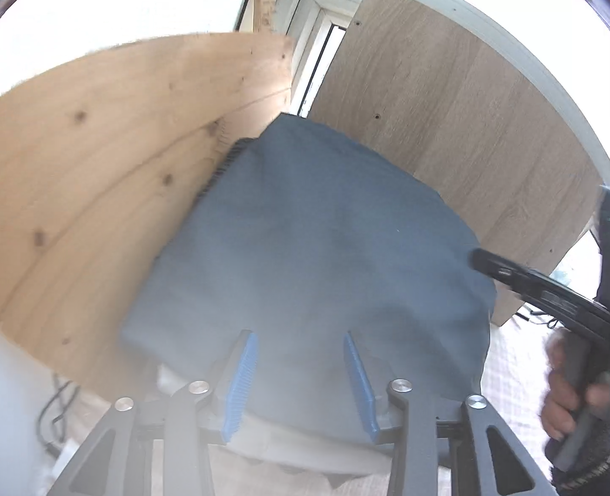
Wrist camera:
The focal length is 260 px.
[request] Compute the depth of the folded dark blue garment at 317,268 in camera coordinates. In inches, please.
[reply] 5.6 in.
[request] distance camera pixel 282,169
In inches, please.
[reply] 7.1 in.
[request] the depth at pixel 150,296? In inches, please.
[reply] 4.7 in.
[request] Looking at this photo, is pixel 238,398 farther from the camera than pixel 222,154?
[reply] No.
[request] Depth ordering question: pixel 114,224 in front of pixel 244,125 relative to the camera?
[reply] Yes.
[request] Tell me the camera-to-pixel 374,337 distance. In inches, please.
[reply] 5.1 in.
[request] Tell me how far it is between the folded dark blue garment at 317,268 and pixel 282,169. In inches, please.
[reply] 3.2 in.
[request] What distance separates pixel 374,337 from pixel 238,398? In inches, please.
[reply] 3.1 in.
